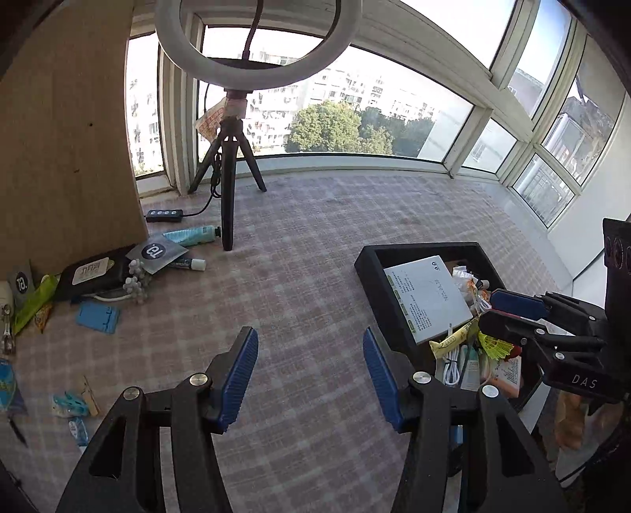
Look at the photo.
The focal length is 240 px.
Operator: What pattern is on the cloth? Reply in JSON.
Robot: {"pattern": "checked"}
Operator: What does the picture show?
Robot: Robot grippers with blue-lined fingers reach over a checked cloth surface with scattered small items, a black tray of objects and a ring light on a tripod by large windows.
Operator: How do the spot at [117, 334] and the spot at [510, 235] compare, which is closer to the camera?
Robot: The spot at [117, 334].
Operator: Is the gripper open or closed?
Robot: The gripper in front is open.
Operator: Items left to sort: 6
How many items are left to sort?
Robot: 6 items
